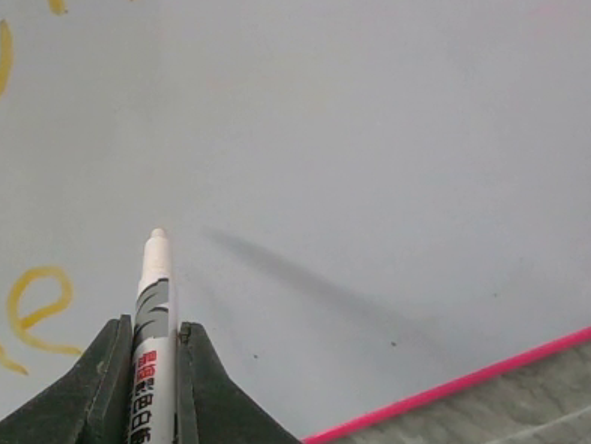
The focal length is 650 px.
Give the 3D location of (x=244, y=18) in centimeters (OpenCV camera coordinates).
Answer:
(-1.5, -5.6, 18.3)

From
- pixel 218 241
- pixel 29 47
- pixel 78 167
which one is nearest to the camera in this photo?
pixel 29 47

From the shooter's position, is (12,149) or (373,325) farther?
(373,325)

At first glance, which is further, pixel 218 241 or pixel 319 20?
pixel 218 241

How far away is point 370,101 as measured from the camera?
0.206 meters

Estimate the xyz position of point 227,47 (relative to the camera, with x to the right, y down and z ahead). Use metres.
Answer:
(-0.020, -0.049, 0.186)

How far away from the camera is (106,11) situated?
0.564ft

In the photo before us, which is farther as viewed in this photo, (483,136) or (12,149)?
(483,136)

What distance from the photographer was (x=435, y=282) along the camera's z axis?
24.8 cm

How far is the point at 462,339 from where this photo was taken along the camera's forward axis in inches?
10.48

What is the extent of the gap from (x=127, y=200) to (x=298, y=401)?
11.2 centimetres

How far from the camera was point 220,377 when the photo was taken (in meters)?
0.107

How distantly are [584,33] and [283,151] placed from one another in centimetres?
9.6

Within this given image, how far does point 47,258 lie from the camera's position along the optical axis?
20.2 centimetres

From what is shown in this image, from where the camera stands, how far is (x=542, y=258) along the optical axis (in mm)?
256

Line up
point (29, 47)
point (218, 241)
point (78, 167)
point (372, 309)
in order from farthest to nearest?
1. point (372, 309)
2. point (218, 241)
3. point (78, 167)
4. point (29, 47)

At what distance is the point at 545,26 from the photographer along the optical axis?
21.0 cm

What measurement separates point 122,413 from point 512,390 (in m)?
0.232

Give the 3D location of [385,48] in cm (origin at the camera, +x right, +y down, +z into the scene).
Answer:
(2.5, -5.0, 20.0)

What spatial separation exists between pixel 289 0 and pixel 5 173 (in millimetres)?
96

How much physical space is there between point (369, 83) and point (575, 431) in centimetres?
18.8

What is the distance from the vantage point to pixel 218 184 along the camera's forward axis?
20.6 cm

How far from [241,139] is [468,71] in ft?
0.234
